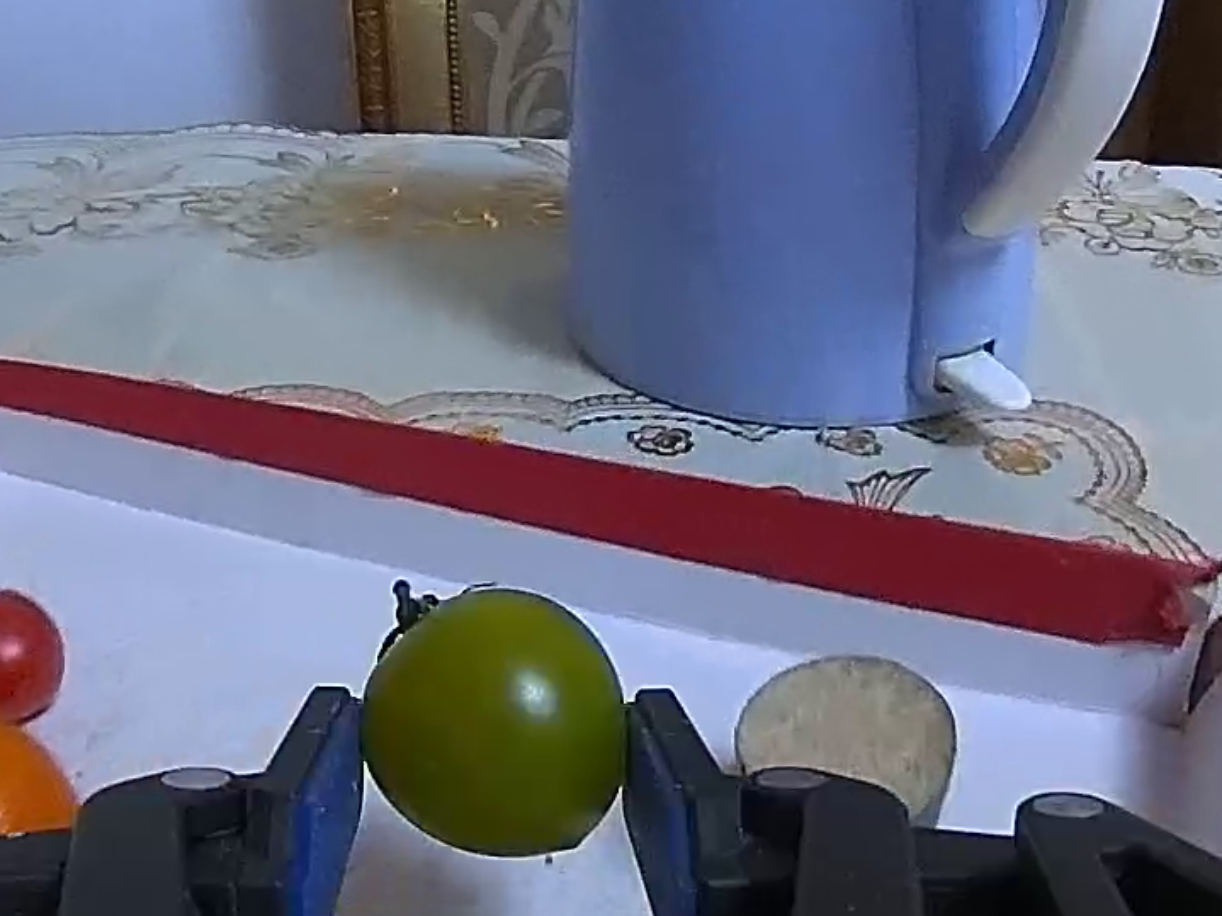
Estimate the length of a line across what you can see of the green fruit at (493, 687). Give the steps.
Real span ≈ 2.9 cm
Edge pixels: (493, 588), (493, 853)
Apparent span = 853 - 588 = 265 px
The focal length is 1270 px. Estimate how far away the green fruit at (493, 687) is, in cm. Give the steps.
Distance = focal length × real span / apparent span = 1270 × 2.9 / 265 = 13.9 cm
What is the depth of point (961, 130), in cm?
30.8
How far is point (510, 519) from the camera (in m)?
0.273
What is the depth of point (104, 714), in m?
0.248
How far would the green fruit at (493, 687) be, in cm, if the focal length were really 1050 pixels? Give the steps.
Distance = focal length × real span / apparent span = 1050 × 2.9 / 265 = 11.5 cm
